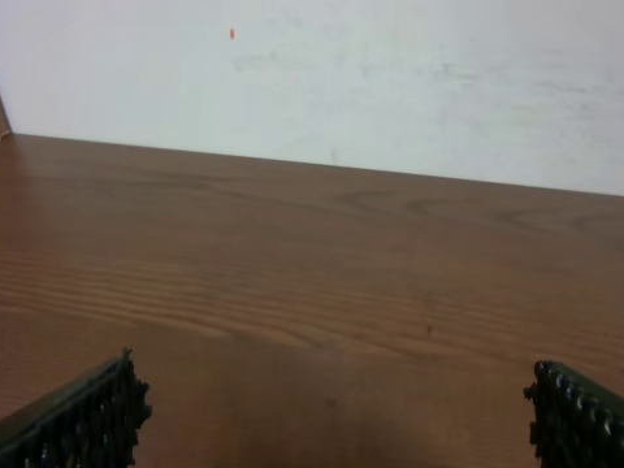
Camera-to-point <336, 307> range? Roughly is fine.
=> 359 millimetres
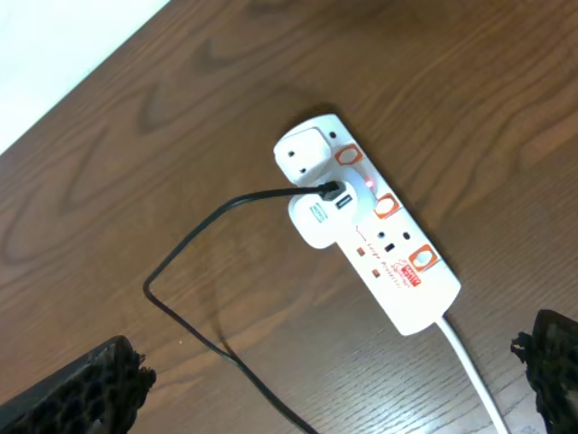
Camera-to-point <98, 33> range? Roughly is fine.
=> 413 millimetres
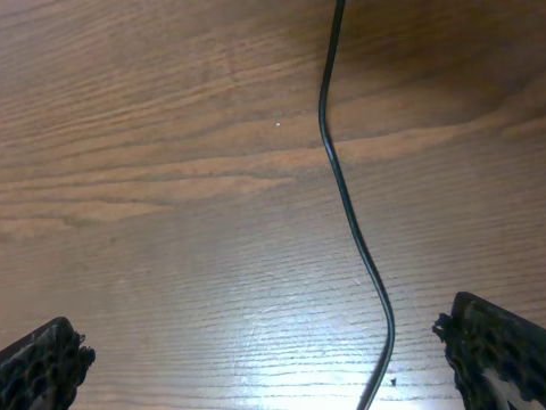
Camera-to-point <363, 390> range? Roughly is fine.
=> 267 millimetres
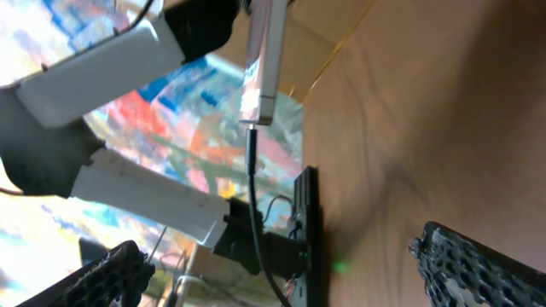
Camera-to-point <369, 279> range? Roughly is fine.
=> 334 millimetres
